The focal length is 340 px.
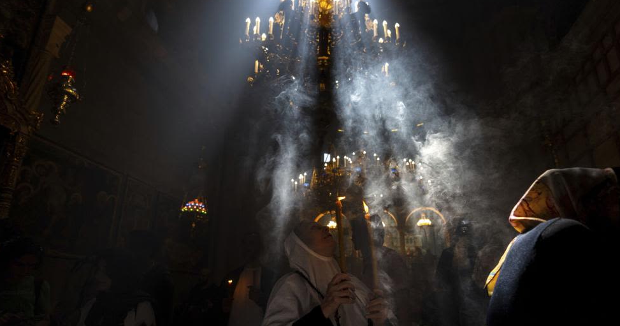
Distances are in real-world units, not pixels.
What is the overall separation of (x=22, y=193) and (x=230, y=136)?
5.46 m

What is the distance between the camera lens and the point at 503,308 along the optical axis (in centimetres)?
113

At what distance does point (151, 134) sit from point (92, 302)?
512cm

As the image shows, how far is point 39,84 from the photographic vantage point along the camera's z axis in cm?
472

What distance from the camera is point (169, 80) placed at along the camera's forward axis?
7.95 meters

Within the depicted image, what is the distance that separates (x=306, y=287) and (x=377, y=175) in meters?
5.94

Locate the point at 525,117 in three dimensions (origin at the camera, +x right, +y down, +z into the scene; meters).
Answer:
(4.53, -0.96, 6.91)

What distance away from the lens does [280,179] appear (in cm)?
923

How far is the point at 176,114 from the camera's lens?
26.8 feet

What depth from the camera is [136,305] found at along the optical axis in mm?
2662

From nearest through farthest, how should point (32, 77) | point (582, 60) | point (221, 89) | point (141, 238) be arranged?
point (141, 238) → point (32, 77) → point (582, 60) → point (221, 89)

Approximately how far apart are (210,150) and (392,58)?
16.9ft

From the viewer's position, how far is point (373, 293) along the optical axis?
183 centimetres

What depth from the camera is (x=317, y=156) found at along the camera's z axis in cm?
855

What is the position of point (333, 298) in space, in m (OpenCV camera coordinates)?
(0.13, 0.70, 1.76)

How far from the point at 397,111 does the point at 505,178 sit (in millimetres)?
2755

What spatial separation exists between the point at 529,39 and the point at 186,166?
807cm

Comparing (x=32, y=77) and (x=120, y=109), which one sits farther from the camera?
(x=120, y=109)

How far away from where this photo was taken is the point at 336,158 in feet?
20.7

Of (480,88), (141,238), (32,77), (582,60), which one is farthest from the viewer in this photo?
(480,88)

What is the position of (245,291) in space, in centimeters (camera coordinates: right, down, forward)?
(-70, 141, 379)

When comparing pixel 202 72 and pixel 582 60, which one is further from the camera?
pixel 202 72

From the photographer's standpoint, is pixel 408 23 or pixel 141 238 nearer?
pixel 141 238
